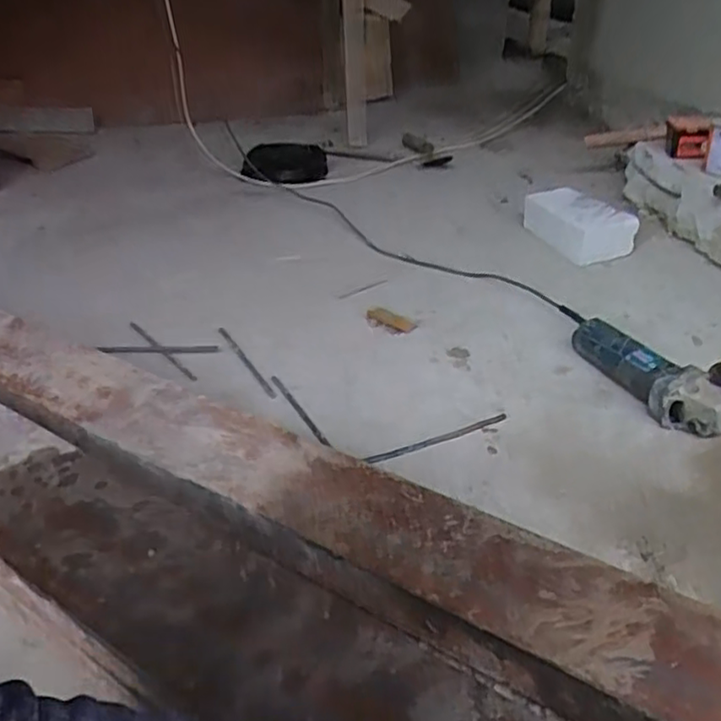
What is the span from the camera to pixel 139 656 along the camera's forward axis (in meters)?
0.45

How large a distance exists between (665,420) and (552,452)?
15.5 cm

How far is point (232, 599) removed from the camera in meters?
0.50

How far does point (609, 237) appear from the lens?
119.0 centimetres

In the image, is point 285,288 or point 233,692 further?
point 285,288

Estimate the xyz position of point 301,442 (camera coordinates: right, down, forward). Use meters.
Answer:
(-0.063, 0.089, 0.720)

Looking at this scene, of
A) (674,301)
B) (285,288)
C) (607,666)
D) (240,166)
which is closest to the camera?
(607,666)

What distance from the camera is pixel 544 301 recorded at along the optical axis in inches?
42.69

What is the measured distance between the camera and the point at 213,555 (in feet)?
1.74

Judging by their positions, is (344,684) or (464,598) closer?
(344,684)

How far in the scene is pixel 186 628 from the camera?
0.48 meters

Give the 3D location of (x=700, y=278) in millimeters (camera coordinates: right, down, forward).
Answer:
(583, -141, 1141)

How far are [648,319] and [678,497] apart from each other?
16.39 inches

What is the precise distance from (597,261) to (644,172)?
319 millimetres

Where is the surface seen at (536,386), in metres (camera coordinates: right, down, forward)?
(0.246, 0.036, 0.930)

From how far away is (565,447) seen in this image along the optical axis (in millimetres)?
831

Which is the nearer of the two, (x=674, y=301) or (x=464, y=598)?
(x=464, y=598)

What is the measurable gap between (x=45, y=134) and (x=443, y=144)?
1053 mm

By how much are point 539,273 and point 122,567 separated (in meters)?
0.95

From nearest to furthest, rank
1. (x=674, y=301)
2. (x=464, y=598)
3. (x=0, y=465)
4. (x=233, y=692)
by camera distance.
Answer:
(x=233, y=692), (x=464, y=598), (x=0, y=465), (x=674, y=301)

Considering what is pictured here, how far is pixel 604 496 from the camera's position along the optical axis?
760mm

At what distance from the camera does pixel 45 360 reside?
2.850ft

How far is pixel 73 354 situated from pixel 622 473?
712mm
